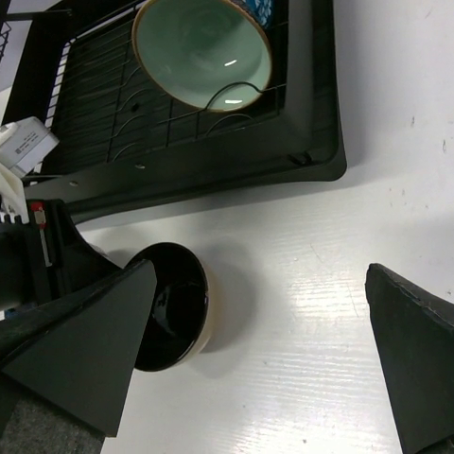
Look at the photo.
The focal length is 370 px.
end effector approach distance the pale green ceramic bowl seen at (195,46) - 25.6 cm
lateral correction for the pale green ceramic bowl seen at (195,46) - left
